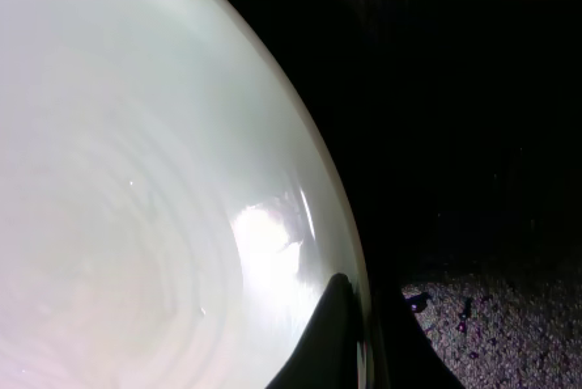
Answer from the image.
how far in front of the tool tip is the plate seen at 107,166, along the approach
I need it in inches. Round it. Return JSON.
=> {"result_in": 1}
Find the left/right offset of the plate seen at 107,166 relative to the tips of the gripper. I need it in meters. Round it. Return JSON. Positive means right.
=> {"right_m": -0.06}
